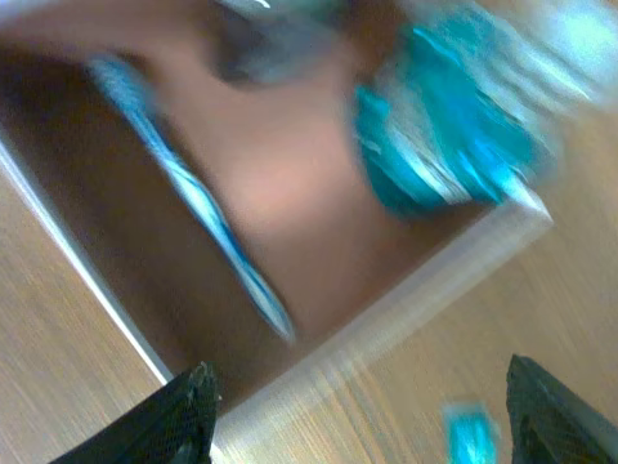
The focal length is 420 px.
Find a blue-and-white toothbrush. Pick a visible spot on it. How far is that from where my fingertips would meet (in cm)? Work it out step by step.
Where the fingertips would meet: pixel (346, 384), depth ~ 9.5 cm
Blue-and-white toothbrush: pixel (124, 85), depth ~ 24.7 cm
Forward = object depth - fingertip depth = 24.7 - 9.5 = 15.2 cm
Right of the fingertips ~ -13.3 cm
Down from the fingertips ~ -12.1 cm
Total distance = sqrt(forward**2 + right**2 + down**2) = sqrt(15.2**2 + (-13.3)**2 + (-12.1)**2) = 23.5 cm
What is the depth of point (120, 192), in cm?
24.7
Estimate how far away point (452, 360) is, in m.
0.305
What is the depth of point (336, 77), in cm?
28.9
